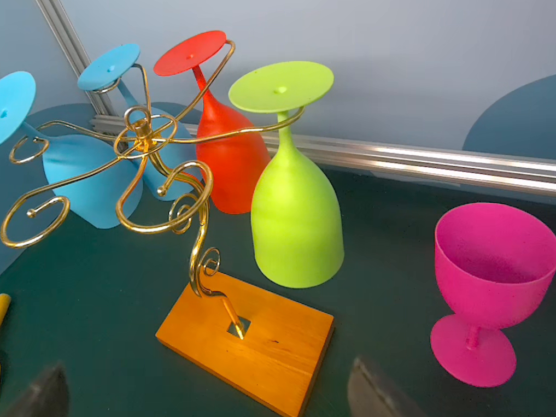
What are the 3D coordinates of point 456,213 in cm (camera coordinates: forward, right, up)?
(39.7, 16.2, -0.2)

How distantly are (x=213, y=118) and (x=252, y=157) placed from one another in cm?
5.9

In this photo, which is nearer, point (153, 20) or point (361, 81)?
point (361, 81)

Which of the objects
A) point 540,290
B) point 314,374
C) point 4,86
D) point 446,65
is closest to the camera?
point 4,86

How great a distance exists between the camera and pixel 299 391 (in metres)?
0.452

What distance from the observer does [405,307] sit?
0.520 meters

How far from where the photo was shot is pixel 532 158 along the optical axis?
0.551 meters

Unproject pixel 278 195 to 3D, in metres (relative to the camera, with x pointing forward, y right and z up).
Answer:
(0.323, -0.003, 0.012)

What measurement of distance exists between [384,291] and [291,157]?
289 mm

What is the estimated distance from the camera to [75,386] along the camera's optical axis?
508mm

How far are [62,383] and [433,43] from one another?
1.761 ft

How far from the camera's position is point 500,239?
403 millimetres

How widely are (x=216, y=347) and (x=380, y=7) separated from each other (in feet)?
1.529

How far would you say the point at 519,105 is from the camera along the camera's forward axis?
51.8 centimetres

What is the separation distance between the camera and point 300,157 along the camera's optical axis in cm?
32.1

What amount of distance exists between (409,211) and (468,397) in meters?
0.249

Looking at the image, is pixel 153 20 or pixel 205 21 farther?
pixel 153 20

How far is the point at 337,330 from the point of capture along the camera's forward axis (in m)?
0.510

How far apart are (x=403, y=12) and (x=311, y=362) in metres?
0.417

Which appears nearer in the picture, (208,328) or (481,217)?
(481,217)

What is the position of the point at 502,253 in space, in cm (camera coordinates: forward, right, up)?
(40.8, 20.3, -3.7)

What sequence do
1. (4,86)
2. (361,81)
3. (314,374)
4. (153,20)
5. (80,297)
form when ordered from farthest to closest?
1. (153,20)
2. (80,297)
3. (361,81)
4. (314,374)
5. (4,86)

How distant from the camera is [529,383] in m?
0.448
